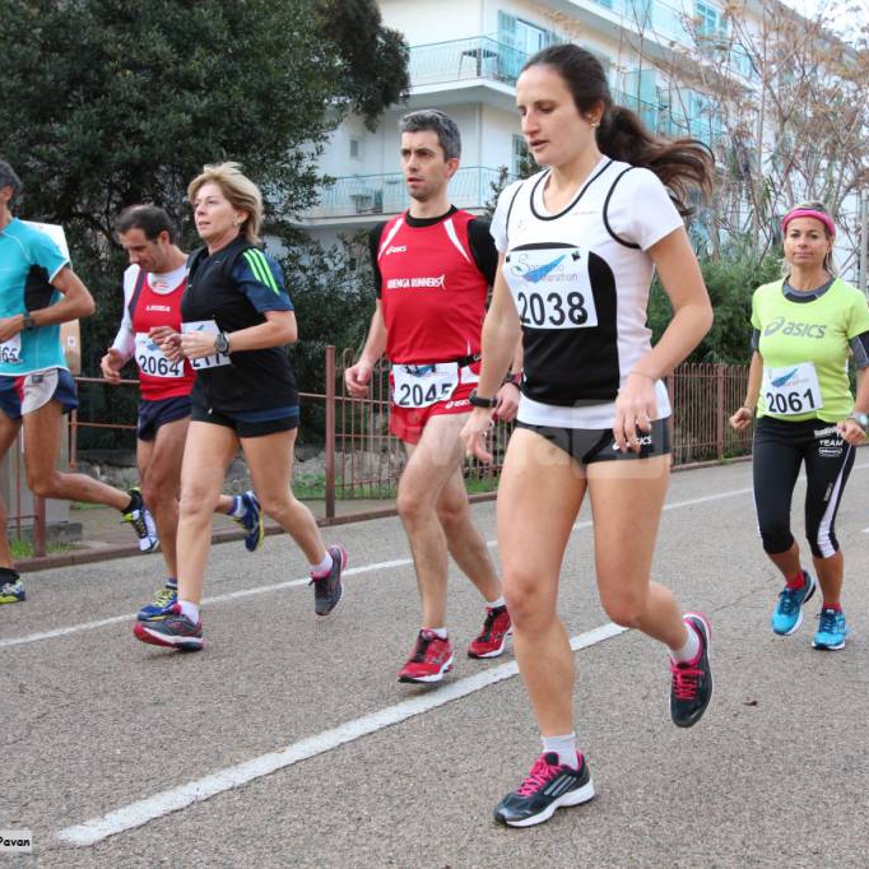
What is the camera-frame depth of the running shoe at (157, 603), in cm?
478.9
